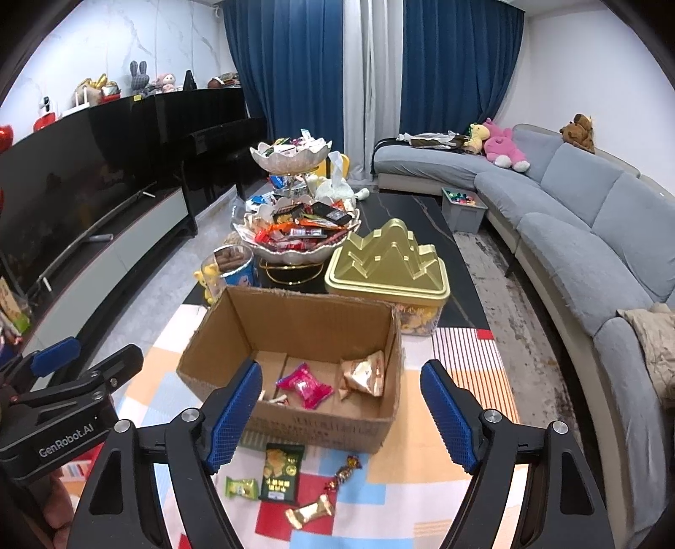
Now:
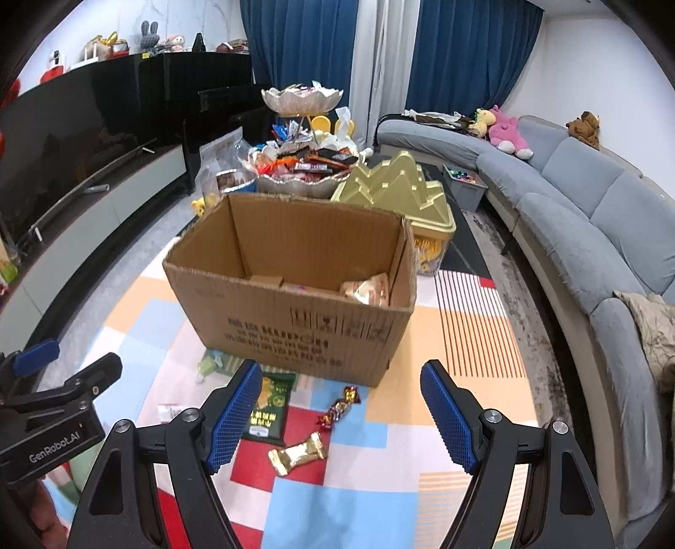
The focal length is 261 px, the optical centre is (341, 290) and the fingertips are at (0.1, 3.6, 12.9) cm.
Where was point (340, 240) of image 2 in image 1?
[336, 326]
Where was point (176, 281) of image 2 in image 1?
[191, 385]
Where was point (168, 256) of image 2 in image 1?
[181, 362]
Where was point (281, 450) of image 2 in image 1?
[296, 510]
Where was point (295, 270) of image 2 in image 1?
[298, 348]
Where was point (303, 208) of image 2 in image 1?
[299, 301]
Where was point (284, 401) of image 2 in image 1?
[296, 470]
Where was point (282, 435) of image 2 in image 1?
[296, 497]
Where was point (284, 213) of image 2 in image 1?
[281, 304]
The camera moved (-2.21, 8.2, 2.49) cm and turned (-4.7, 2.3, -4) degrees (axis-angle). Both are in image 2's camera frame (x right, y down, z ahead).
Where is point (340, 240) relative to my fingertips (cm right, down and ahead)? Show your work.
Same point in image 1: (336, 326)
Lens distortion: small
With the camera's turn undone = (336, 326) rotated by (4.7, -2.3, 4) degrees = (324, 304)
Disparity in y = 304 - 240 = 64 px
Pixels from centre = 304 - 290 = 14 px
Depth = (focal length * move down - pixels from centre * move ahead) / disparity = (261 * 8.2 - 14 * 2.49) / 64 = (2140.2 - 34.86) / 64 = 2105.34 / 64 = 32.9 cm
Right of the camera: about -0.1 cm
Down from the camera: about -6.5 cm
Offset = (right, down, depth) - fingertips = (-0.1, -6.5, 32.9) - (0.1, 3.6, 12.9) = (-0.2, -10.1, 20.0) cm
Is that point where the fingertips would close? no
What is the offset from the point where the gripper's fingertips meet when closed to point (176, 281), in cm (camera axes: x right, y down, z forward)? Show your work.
Same point in image 1: (191, 385)
Lens distortion: too large to triangulate
Depth by eye: about 21.3 cm
Right of the camera: about -15.7 cm
Down from the camera: about -0.9 cm
Offset = (right, down, depth) - fingertips = (-15.7, -0.9, 21.3) - (0.1, 3.6, 12.9) = (-15.8, -4.5, 8.4) cm
Is that point where the fingertips would close? no
